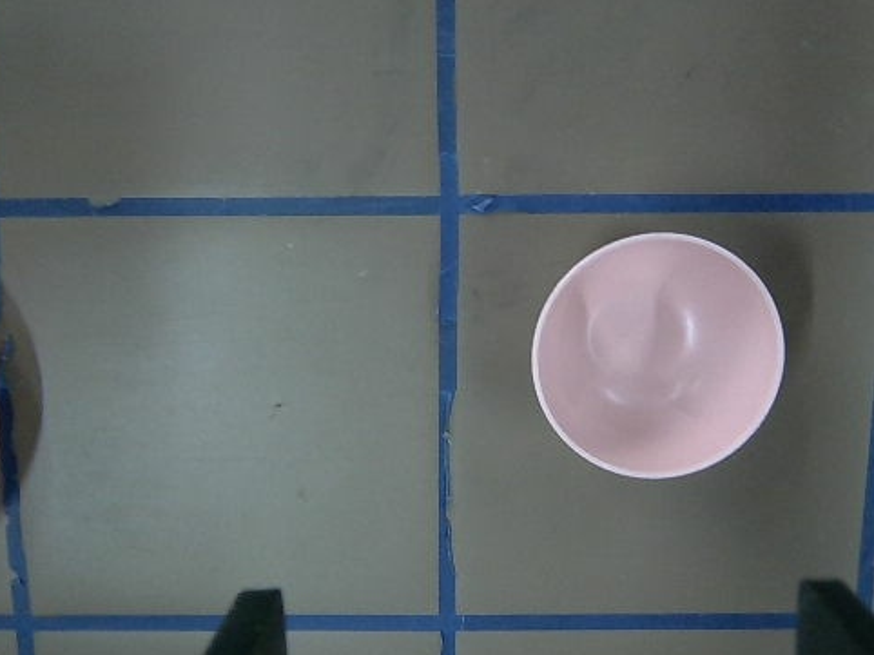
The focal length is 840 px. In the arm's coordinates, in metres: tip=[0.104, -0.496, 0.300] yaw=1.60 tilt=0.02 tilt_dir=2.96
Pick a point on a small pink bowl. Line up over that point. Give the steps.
Small pink bowl: at (657, 358)
Going straight down, the gripper lands at: (498, 361)
Error right in the picture: about 0.084 m
Error up in the picture: about 0.001 m
Picture right, in the arm's axes = (cos(yaw), sin(yaw)) = (cos(1.60), sin(1.60)) = (-0.029, 1.000)
Picture up, in the arm's axes = (-sin(yaw), cos(yaw)) = (-1.000, -0.029)
Move = error right * picture right + error up * picture up = 0.084 * (-0.029, 1.000) + 0.001 * (-1.000, -0.029) = (-0.003, 0.084) m
Target = tip + move = (0.104, -0.496) + (-0.003, 0.084) = (0.101, -0.412) m
Length of the move = sqrt((-0.003)^2 + 0.084^2) = 0.084 m
Lined up before moving (within 0.02 m)? 0.084 >= 0.02, so no
